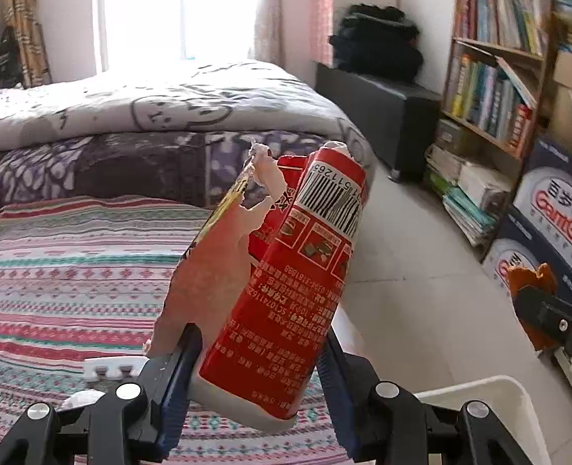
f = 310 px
Do you think the patterned bedspread at (50, 284) or the point at (440, 368) is closer to the camera?
the patterned bedspread at (50, 284)
Let me know the depth of the torn red snack packet at (290, 284).
9 centimetres
How far into the scene is the orange peel at (525, 274), counting from the camera?
14 centimetres
How far off is the white bin at (499, 391) from whoever took this picture?
29 centimetres
Find the distance between the grey quilt at (142, 105) and the camera.
57 centimetres
